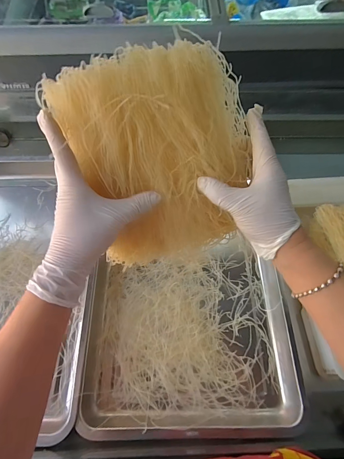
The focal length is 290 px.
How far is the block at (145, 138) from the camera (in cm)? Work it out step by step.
Opposite edges: (124, 48), (197, 248)
Real size ≈ 22.4 cm
Apparent size = √((197 - 124)² + (248 - 48)²) = 213 px
Depth = focal length × real size / apparent size = 290 × 22.4 / 213 = 30.5 cm
